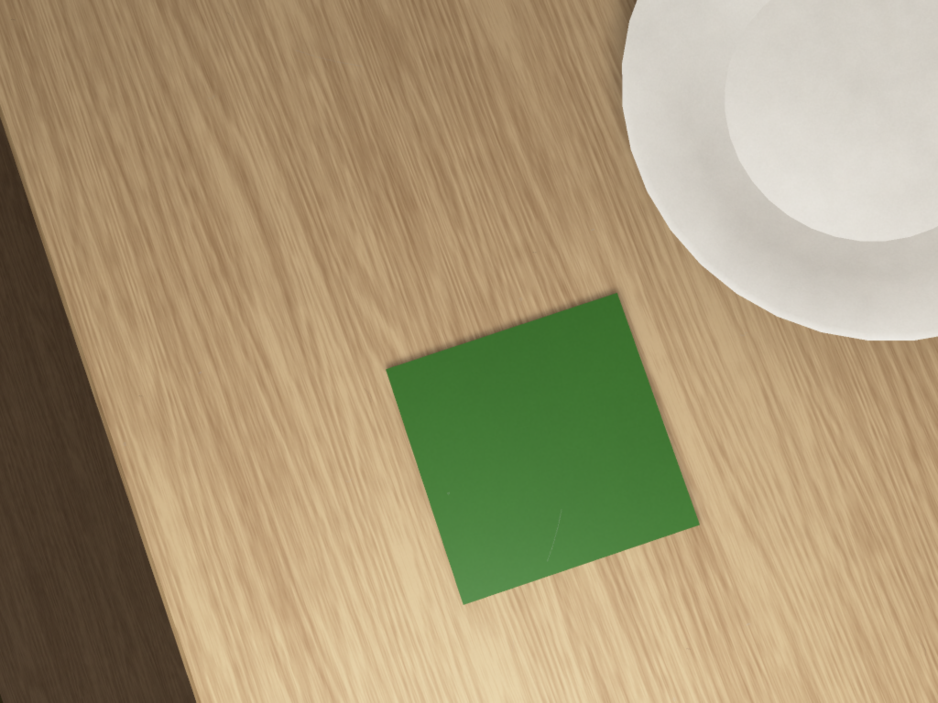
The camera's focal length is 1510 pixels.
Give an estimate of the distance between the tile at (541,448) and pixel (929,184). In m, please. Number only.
0.18
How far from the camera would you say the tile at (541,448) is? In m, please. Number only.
0.58
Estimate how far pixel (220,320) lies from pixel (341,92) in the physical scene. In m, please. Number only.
0.10
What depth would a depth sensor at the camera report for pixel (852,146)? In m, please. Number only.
0.59
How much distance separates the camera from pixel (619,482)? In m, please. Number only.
0.57
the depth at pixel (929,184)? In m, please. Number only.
0.59
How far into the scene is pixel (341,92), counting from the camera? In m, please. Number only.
0.60
